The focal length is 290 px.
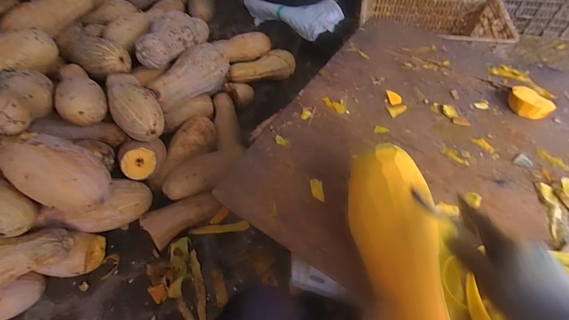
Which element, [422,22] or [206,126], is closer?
[206,126]

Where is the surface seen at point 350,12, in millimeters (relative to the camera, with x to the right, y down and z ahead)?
(290, -649, 1264)

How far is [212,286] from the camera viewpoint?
2.664 ft

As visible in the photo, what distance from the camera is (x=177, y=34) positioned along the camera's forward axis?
3.300 feet

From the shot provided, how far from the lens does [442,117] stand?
63.8 cm

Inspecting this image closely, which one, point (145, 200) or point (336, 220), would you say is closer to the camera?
point (336, 220)

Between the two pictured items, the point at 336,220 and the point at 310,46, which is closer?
the point at 336,220

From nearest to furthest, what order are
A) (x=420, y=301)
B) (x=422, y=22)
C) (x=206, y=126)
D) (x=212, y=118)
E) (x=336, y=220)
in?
1. (x=420, y=301)
2. (x=336, y=220)
3. (x=206, y=126)
4. (x=212, y=118)
5. (x=422, y=22)

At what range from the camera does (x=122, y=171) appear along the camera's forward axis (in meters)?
0.81

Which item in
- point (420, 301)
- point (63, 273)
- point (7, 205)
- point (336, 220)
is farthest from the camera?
point (63, 273)

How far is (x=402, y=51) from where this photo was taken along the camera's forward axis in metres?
0.78

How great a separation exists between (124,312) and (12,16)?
1003mm

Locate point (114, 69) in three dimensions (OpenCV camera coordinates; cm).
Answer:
(-54.6, -29.1, 92.4)

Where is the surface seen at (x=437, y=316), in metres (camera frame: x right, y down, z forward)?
(0.189, 0.194, 0.355)

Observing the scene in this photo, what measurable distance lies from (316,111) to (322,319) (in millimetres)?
531

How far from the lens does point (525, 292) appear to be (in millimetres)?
258

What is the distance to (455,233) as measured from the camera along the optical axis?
1.053 ft

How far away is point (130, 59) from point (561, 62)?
1.81 metres

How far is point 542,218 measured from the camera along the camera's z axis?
50.4 cm

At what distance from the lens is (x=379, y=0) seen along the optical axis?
124.8 cm

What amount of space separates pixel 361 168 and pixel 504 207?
0.950 feet

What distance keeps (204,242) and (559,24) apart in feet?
6.14

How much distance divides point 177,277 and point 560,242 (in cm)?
86.1
